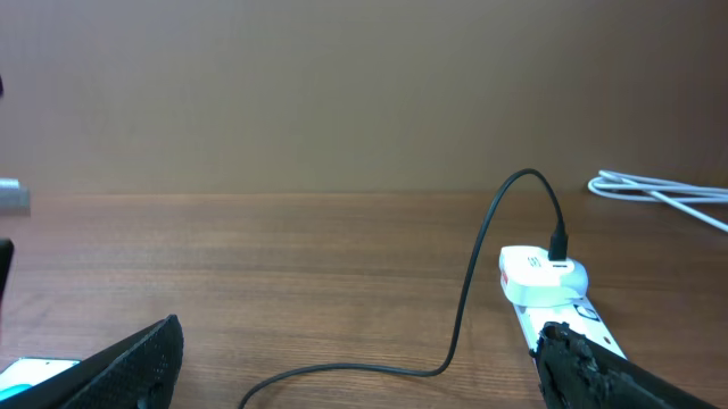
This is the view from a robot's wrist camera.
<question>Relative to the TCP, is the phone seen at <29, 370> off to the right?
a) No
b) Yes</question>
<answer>a) No</answer>
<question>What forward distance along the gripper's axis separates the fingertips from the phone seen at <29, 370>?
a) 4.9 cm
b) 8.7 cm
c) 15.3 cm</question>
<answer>c) 15.3 cm</answer>
